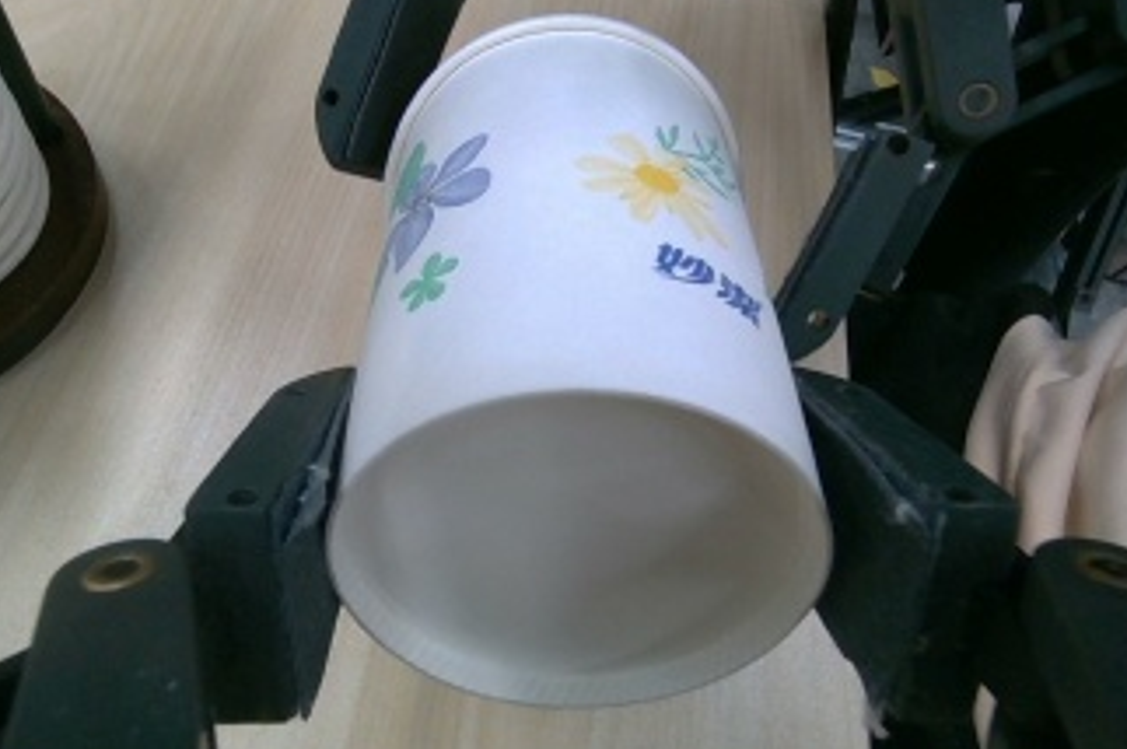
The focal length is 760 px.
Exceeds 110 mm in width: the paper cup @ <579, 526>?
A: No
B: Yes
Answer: A
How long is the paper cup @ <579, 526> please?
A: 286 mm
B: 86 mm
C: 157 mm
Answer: B
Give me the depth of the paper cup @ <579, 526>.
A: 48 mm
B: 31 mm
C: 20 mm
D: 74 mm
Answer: D
